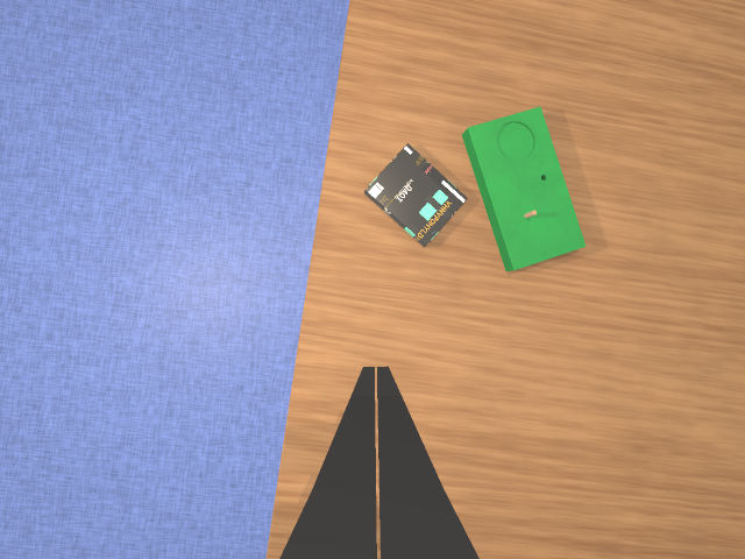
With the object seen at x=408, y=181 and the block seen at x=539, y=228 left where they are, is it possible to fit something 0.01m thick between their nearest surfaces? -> yes
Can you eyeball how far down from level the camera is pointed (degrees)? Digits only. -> 84
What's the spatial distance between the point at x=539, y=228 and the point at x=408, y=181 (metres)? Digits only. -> 0.16
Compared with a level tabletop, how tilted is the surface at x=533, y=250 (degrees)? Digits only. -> 0
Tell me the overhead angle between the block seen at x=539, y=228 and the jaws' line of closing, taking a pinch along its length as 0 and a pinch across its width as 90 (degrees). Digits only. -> 73
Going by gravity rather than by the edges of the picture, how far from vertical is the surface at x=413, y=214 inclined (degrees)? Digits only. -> 90
